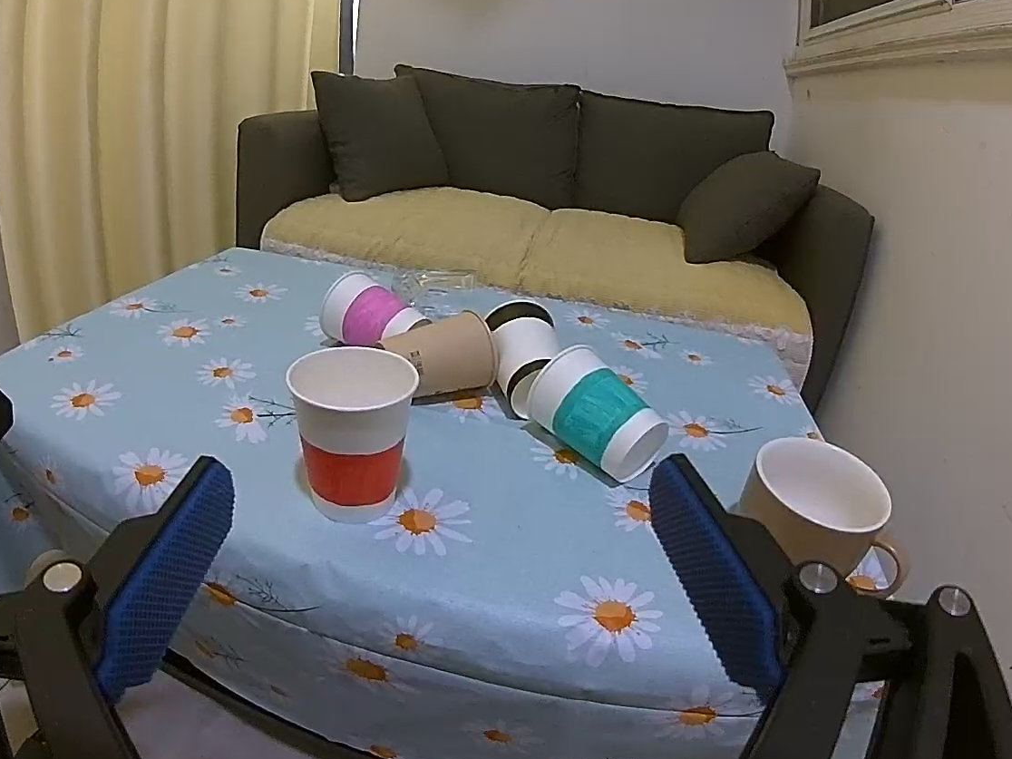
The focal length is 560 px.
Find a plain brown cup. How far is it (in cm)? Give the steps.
Position in the image: (444, 352)
Opposite edges: (433, 321), (446, 394)
Apparent span = √((446 − 433)² + (394 − 321)²) = 74 px
Real span ≈ 6.0 cm
Depth = focal length × real span / apparent span = 560 × 6.0 / 74 = 45.4 cm
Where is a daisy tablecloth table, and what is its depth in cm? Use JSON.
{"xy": [534, 582], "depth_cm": 28.5}
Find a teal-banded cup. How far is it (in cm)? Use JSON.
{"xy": [597, 413], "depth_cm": 36.6}
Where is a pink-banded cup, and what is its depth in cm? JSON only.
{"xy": [365, 307], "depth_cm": 50.3}
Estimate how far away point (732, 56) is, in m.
1.31
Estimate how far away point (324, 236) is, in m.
1.12
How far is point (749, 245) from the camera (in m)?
1.00
